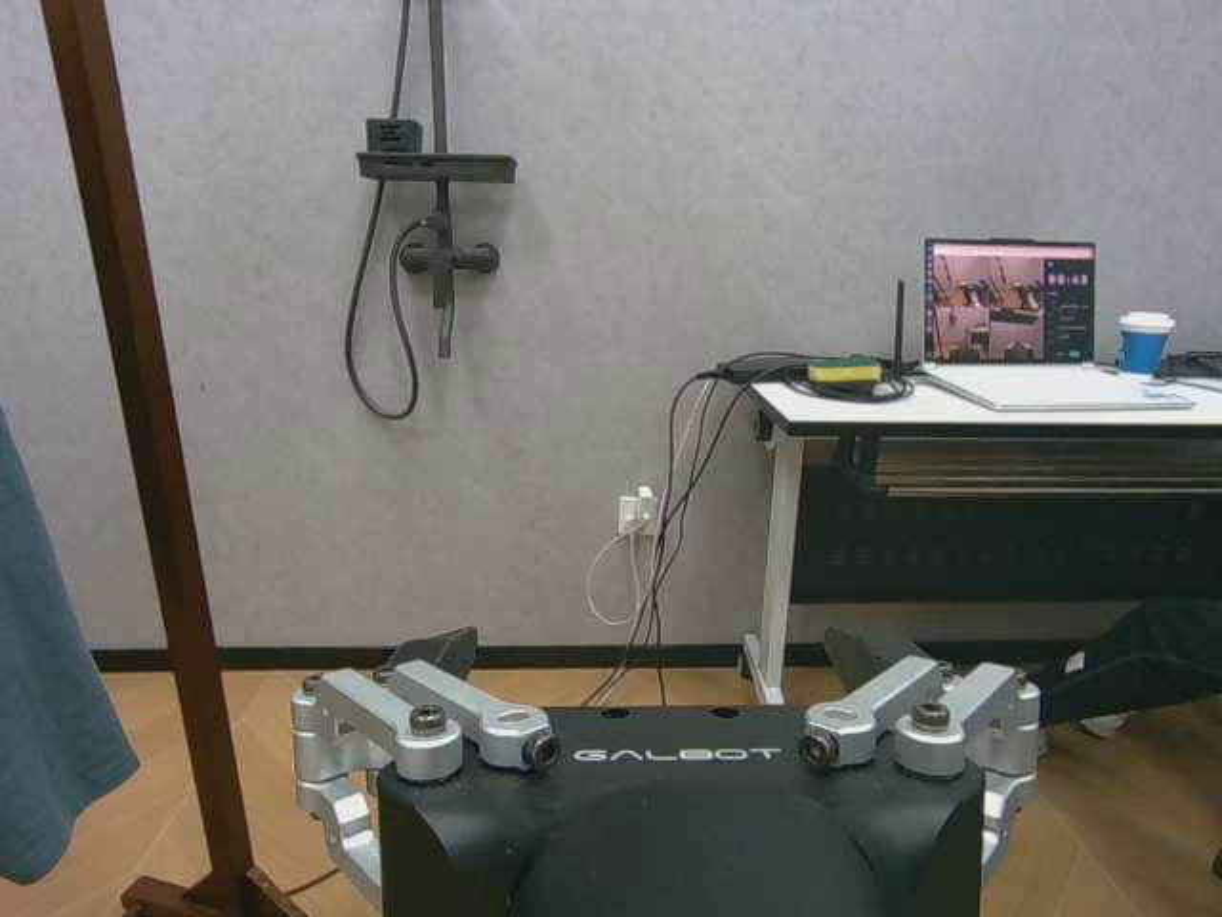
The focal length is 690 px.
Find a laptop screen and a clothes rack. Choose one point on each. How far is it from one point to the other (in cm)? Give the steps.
Laptop screen: pixel (1009, 300), depth ≈ 123.8 cm
Clothes rack: pixel (144, 459), depth ≈ 75.4 cm
Offset in the image plane ≈ 127.5 cm
Depth offset = 123.8 − 75.4 = 48.4 cm
Straight-line distance = √(offset in the image plane² + depth offset²) = √(127.5² + 48.4²) = 136.4 cm
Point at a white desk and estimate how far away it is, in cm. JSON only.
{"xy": [869, 411], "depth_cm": 103.9}
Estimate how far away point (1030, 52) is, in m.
1.285
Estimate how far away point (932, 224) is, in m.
1.360
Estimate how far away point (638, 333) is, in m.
1.390
